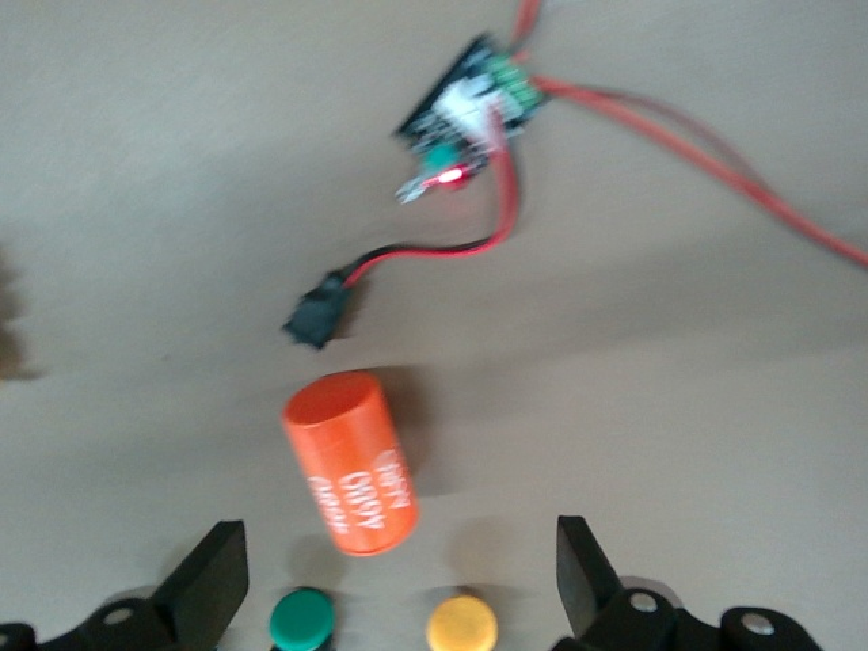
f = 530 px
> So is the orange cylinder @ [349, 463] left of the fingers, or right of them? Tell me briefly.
Left, as far as I can tell.
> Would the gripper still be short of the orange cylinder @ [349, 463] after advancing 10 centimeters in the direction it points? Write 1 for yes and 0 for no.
0
